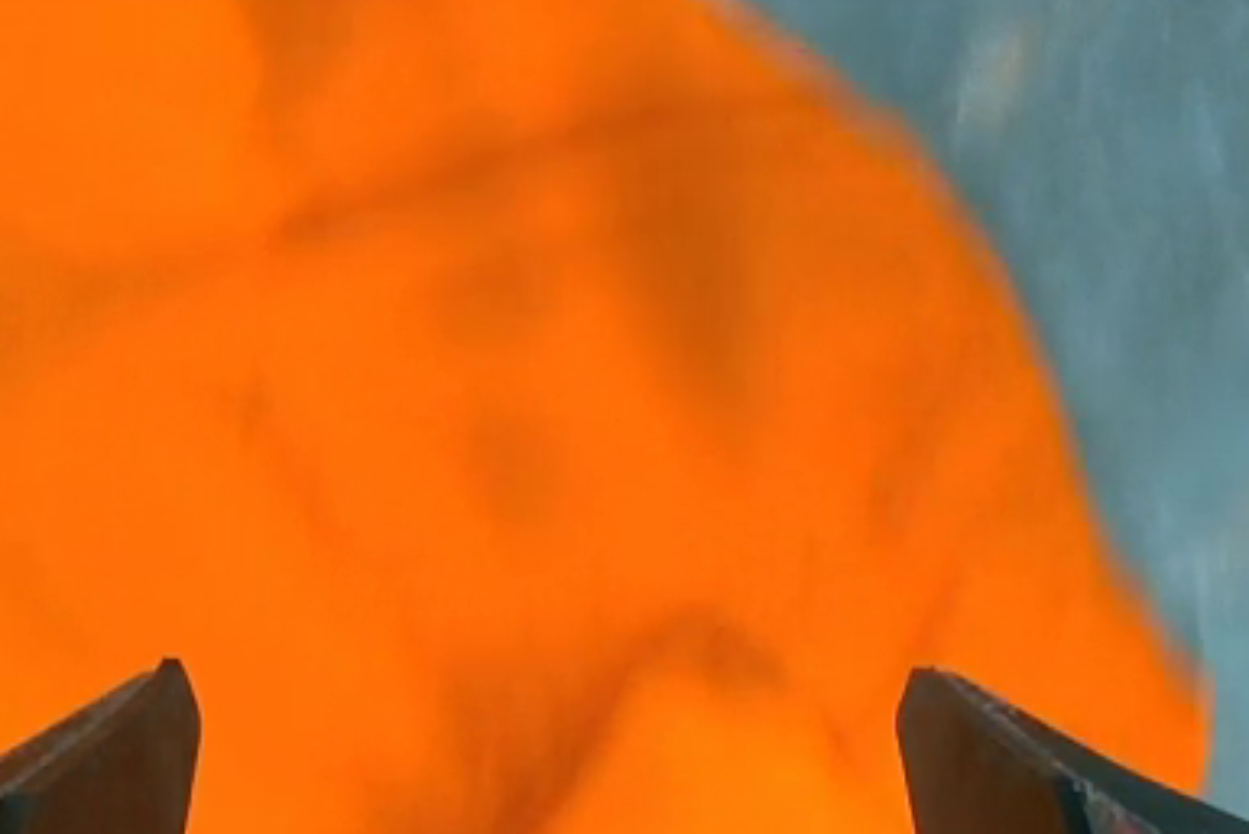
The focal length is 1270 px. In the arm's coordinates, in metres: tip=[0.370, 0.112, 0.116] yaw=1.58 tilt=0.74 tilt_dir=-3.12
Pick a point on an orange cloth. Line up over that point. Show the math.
Orange cloth: at (290, 264)
Going straight down, the gripper lands at: (557, 575)
Gap right in the image: about -0.048 m
Gap up in the image: about 0.058 m
Image right, in the arm's axes = (cos(yaw), sin(yaw)) = (cos(1.58), sin(1.58)) = (-0.009, 1.000)
Image up, in the arm's axes = (-sin(yaw), cos(yaw)) = (-1.000, -0.009)
Move = gap right * image right + gap up * image up = -0.048 * (-0.009, 1.000) + 0.058 * (-1.000, -0.009) = (-0.058, -0.049) m
New position = tip + move = (0.370, 0.112) + (-0.058, -0.049) = (0.312, 0.063) m
Length of the move = sqrt((-0.058)^2 + (-0.049)^2) = 0.076 m
Lined up before moving (within 0.02 m)? 0.076 >= 0.02, so no
